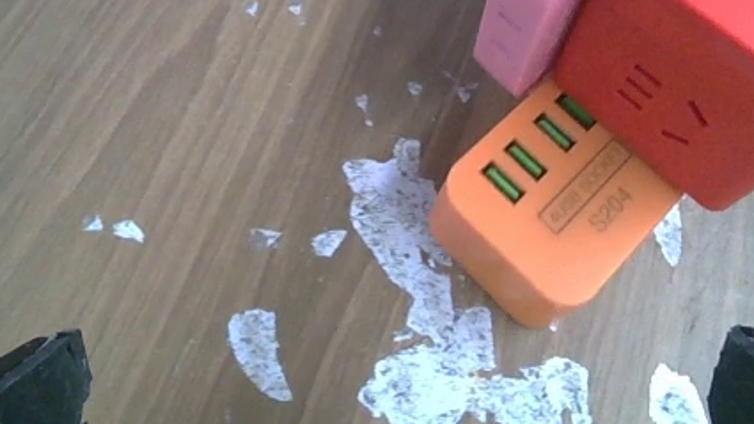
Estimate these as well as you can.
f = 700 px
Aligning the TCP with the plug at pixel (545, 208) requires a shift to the right.
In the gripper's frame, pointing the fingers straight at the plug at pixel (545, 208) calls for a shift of 3.8 cm right and 2.1 cm down.
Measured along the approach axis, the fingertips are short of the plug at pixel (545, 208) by 7.7 cm.
